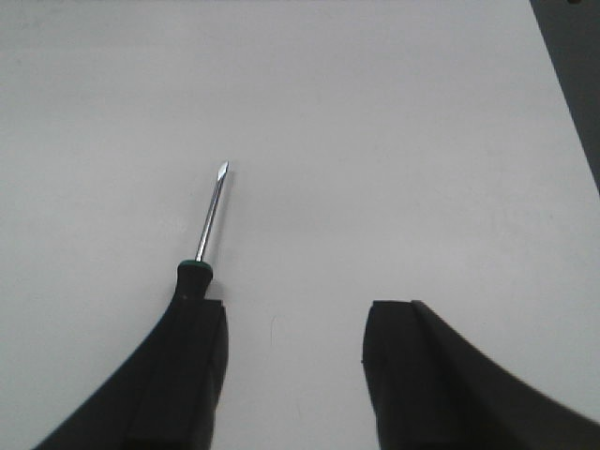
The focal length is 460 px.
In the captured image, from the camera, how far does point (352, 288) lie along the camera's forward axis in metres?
0.337

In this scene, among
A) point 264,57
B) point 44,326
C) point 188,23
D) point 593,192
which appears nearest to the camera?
point 44,326

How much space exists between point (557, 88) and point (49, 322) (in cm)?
47.4

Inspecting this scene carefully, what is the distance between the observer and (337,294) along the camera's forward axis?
0.335 m

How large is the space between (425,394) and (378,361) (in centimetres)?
1.6

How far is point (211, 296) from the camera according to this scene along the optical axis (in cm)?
33.9

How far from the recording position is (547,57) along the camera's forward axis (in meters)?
0.463

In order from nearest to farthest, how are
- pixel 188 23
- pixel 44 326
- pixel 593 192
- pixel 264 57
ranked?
pixel 44 326
pixel 593 192
pixel 264 57
pixel 188 23

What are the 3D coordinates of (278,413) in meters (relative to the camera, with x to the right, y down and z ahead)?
(-0.013, 0.128, 0.293)

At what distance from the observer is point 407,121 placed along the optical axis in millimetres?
425

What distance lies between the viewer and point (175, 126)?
17.13 inches

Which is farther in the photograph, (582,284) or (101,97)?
(101,97)

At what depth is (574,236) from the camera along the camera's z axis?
353 millimetres

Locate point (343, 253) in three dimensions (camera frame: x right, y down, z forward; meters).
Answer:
(0.034, 0.034, 0.354)

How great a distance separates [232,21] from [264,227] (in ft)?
0.895

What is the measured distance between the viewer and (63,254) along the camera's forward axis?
0.364 meters

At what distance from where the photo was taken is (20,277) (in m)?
0.355

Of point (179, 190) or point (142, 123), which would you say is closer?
point (179, 190)

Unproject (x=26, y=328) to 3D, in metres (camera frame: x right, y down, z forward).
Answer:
(-0.192, 0.084, 0.331)

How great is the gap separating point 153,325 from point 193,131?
7.26 inches

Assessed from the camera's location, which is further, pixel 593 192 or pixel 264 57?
pixel 264 57

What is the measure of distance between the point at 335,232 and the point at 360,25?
0.260 meters

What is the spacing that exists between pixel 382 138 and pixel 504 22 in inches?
8.30
